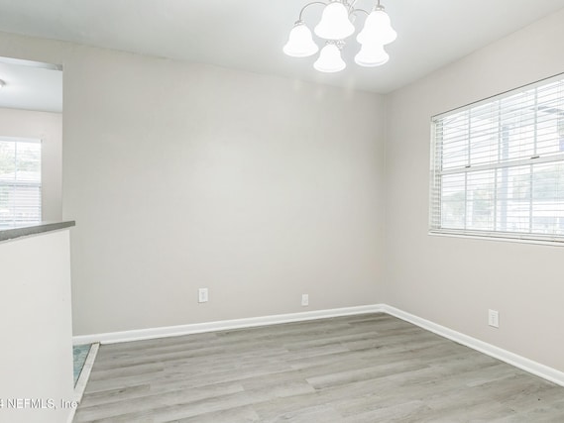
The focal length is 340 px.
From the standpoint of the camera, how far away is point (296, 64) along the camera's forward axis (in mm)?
3278

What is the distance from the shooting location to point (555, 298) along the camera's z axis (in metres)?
2.36

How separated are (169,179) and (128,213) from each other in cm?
47

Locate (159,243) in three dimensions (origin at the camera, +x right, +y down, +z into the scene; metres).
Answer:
(-1.14, 0.29, 3.18)

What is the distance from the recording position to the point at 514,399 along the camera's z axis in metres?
2.10

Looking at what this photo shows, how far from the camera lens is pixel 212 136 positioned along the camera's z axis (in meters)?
3.35

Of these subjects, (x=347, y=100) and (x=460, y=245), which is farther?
(x=347, y=100)

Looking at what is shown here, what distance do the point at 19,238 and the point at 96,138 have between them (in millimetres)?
2111

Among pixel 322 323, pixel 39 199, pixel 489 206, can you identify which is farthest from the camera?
pixel 39 199

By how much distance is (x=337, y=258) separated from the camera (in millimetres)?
3861

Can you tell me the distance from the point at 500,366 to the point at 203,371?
2210 millimetres

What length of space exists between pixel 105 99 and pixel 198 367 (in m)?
2.39

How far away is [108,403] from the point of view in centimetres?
203

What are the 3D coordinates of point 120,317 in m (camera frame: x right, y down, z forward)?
(-1.45, 0.95, 3.07)

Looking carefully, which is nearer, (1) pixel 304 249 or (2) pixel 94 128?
(2) pixel 94 128

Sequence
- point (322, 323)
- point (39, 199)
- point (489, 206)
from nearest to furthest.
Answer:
point (489, 206) → point (322, 323) → point (39, 199)

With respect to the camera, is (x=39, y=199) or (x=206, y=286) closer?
(x=206, y=286)

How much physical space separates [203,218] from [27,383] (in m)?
2.21

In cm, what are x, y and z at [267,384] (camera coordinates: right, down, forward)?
(-10, 115, 227)

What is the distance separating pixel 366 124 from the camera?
3993 millimetres

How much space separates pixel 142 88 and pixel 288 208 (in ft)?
5.94

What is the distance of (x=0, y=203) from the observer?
16.1ft

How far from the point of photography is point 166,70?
10.5ft
